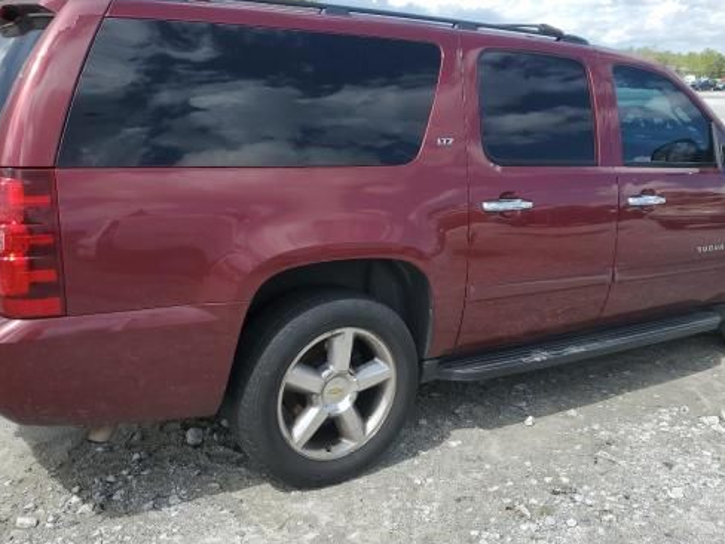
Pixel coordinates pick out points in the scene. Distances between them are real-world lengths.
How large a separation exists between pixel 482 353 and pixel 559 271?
0.55m

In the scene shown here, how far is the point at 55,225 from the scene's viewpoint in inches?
99.9

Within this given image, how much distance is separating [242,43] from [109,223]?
847 mm

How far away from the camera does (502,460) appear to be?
3571mm

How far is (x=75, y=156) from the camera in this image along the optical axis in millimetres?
2560

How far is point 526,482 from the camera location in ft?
11.1

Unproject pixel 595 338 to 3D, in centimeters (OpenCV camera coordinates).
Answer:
(124, 35, 411)

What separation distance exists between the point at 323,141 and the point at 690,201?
2306 millimetres

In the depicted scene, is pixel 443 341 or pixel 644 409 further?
pixel 644 409

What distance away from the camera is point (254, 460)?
3.14 metres

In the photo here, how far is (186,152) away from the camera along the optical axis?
9.00ft

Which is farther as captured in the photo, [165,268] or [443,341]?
[443,341]

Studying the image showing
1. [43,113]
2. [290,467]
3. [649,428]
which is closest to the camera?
[43,113]

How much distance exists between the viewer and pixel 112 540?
9.56 ft

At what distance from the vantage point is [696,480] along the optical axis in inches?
135

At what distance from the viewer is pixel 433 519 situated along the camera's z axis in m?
3.08

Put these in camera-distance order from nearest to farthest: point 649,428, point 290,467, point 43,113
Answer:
point 43,113, point 290,467, point 649,428

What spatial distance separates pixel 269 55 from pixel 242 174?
1.60 ft

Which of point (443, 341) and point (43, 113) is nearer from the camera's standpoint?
point (43, 113)

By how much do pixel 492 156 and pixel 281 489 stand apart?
5.66 feet

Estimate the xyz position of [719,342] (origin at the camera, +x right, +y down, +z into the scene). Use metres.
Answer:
(2.48, 0.49, 5.32)

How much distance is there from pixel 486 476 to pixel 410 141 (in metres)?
1.50

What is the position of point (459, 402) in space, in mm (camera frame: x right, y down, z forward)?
(531, 709, 4212)
